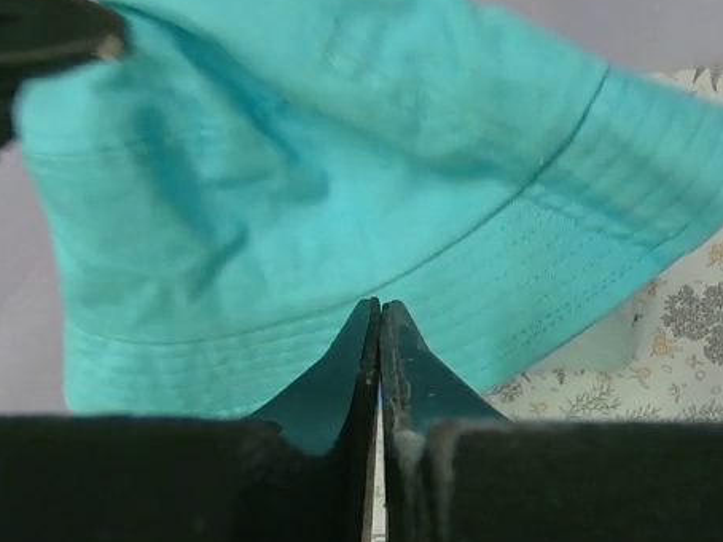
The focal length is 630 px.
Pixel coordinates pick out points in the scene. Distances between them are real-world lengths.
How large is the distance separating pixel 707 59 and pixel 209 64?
599mm

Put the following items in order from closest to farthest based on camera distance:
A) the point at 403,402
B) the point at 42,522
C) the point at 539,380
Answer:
the point at 42,522, the point at 403,402, the point at 539,380

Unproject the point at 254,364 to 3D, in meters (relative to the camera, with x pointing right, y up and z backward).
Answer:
(-0.039, -0.034, -0.231)

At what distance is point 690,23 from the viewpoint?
594mm

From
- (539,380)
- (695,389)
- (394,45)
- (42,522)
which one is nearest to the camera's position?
(42,522)

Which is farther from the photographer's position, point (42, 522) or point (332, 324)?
point (332, 324)

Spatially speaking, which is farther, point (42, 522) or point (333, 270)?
point (333, 270)

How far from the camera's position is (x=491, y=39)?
0.190 metres

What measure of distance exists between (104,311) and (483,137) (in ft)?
0.484

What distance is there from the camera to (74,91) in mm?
205

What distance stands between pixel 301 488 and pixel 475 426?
0.015 meters

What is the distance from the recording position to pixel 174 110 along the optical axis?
0.215m

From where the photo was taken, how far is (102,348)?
234mm

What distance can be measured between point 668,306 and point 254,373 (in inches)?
16.23

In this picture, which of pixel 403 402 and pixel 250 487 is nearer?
pixel 250 487

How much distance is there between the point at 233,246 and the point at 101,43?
8.1 centimetres

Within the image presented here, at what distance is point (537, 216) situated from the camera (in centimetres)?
20.8

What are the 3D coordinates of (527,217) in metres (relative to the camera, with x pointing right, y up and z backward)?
(0.056, 0.018, -0.208)

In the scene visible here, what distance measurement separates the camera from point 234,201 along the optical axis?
229 millimetres

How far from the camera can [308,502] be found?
47 millimetres

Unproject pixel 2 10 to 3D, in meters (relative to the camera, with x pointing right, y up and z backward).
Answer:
(-0.121, 0.088, -0.209)

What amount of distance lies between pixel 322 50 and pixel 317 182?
52 mm

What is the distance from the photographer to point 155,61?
20.9cm
